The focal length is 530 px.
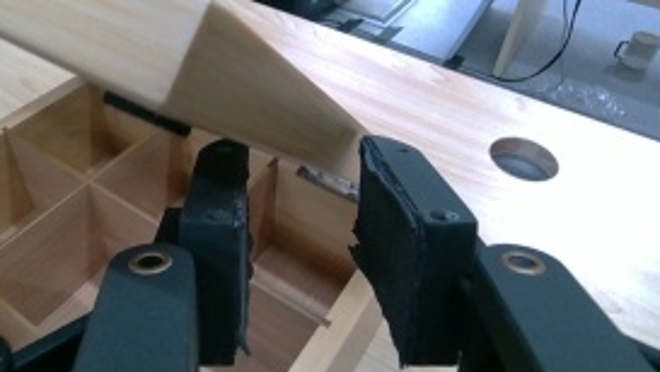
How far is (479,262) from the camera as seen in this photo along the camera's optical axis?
0.075 m

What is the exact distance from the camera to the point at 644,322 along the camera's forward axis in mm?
326

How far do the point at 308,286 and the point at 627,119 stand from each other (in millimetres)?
1603

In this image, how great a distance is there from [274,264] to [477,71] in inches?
61.41

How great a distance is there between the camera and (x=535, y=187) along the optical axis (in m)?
0.396

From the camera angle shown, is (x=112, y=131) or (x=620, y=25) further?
(x=620, y=25)

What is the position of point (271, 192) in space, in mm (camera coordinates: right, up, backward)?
(-33, -3, -290)

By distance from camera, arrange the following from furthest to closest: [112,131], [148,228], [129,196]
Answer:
1. [112,131]
2. [129,196]
3. [148,228]

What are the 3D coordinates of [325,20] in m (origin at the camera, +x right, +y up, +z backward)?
(-0.020, 0.605, -1.895)

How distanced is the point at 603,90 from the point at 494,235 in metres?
1.596

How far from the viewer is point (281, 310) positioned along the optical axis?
8.95 inches

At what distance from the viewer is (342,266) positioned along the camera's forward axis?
30.9 cm

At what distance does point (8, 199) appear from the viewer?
0.295m

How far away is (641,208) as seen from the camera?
1.287 ft

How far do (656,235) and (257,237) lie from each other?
0.264 m

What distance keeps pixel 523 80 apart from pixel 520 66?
76 millimetres

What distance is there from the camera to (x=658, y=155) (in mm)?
439

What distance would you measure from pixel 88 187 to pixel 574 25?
2.131 m

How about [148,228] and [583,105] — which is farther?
[583,105]

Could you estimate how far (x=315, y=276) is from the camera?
31.8 cm

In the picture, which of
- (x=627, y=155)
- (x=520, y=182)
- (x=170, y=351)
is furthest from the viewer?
(x=627, y=155)

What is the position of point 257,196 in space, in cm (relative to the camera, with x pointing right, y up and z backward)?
(-3.9, -0.6, -27.8)
